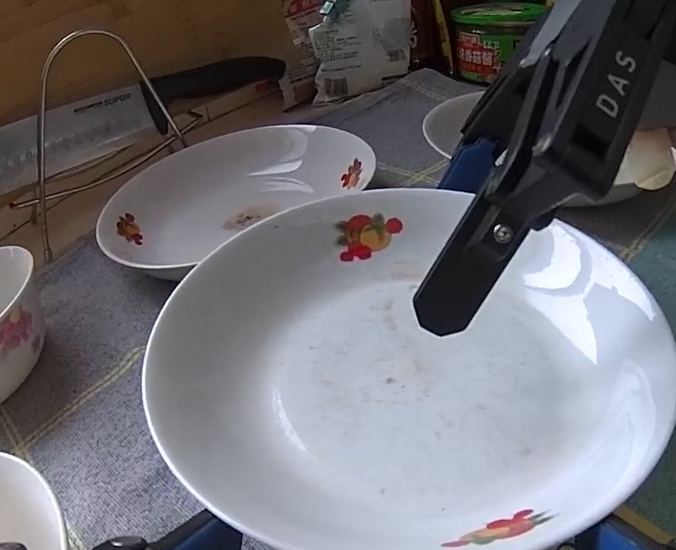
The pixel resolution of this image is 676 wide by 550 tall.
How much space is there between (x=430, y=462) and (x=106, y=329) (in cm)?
21.0

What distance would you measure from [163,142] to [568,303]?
14.16 inches

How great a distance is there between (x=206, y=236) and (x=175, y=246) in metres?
0.02

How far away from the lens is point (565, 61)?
13.7cm

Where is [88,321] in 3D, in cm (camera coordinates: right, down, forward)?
(-14.6, 2.2, 30.3)

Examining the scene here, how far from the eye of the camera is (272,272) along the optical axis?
0.712 ft

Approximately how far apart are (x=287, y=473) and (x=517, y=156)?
0.11 meters

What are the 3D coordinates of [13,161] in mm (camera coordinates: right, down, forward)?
(-235, -91, 351)

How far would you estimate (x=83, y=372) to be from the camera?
27.0cm

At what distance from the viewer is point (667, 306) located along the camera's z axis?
0.25 metres

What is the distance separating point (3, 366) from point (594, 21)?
0.929 ft

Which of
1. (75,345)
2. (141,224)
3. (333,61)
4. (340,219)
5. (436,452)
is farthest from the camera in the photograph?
(333,61)

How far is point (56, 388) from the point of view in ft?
0.87

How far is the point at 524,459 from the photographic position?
0.499ft

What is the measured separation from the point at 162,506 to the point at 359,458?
0.09 m

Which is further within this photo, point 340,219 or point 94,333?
point 94,333

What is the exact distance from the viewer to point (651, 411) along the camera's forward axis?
13.2 centimetres

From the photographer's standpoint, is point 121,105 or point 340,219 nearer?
point 340,219

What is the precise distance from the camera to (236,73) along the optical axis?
1.441 ft

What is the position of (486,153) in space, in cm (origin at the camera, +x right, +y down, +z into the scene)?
(6.6, -5.6, 24.4)

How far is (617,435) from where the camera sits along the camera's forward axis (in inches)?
5.51

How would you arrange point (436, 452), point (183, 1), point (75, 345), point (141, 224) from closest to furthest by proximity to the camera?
point (436, 452), point (75, 345), point (141, 224), point (183, 1)

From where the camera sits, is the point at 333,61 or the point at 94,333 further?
the point at 333,61
